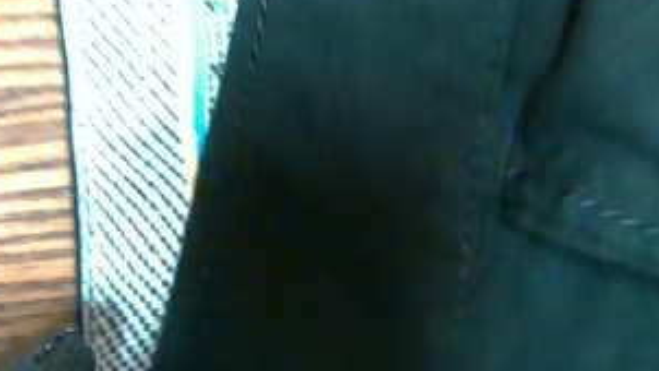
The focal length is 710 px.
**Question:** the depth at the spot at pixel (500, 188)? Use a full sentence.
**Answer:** The range from the camera to the spot at pixel (500, 188) is 109 millimetres.

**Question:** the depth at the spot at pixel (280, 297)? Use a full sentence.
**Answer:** The range from the camera to the spot at pixel (280, 297) is 115 millimetres.

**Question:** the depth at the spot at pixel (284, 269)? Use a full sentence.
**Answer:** The range from the camera to the spot at pixel (284, 269) is 114 millimetres.

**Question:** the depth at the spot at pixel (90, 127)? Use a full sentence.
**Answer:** The range from the camera to the spot at pixel (90, 127) is 116 millimetres.

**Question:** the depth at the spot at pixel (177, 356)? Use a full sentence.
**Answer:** The range from the camera to the spot at pixel (177, 356) is 118 millimetres.

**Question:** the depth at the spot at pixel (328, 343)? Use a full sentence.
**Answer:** The range from the camera to the spot at pixel (328, 343) is 114 millimetres.

